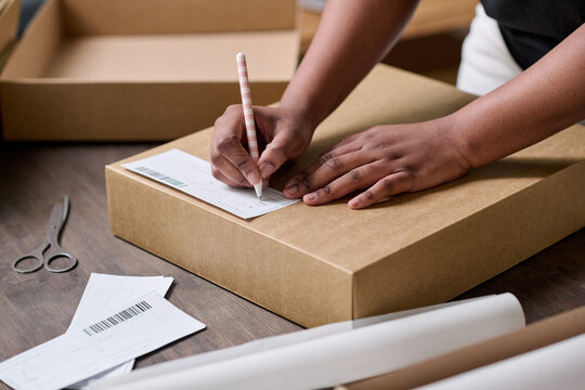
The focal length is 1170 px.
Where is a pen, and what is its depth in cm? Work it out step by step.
Position in the image: (248, 115)
Endpoints: (239, 53), (260, 198)
Size in the image = sqrt((260 - 239)^2 + (198 - 53)^2) = 147 px
True size ≈ 15.8 cm
Depth = focal length * true size / size in the image = 1170 * 15.8 / 147 = 125.8 cm
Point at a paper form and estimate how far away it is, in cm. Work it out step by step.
Position in the image: (205, 183)
Endpoints: (125, 164), (294, 203)
Size in the image = sqrt((294 - 125)^2 + (203 - 164)^2) = 173 px
True size ≈ 18.8 cm
Depth = focal length * true size / size in the image = 1170 * 18.8 / 173 = 127.1 cm
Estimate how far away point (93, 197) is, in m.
1.432
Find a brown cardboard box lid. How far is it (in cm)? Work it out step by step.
Position in the image: (403, 208)
Endpoints: (111, 166), (582, 150)
Size in the image = sqrt((582 - 111)^2 + (166 - 150)^2) = 471 px
True size ≈ 49.0 cm
Depth = focal length * true size / size in the image = 1170 * 49.0 / 471 = 121.7 cm
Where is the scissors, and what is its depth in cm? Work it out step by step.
Position in the image: (50, 244)
Endpoints: (37, 270), (68, 198)
Size in the image = sqrt((68 - 37)^2 + (270 - 198)^2) = 78 px
True size ≈ 8.8 cm
Depth = focal length * true size / size in the image = 1170 * 8.8 / 78 = 132.0 cm
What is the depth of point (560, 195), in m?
1.271
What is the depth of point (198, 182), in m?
1.268
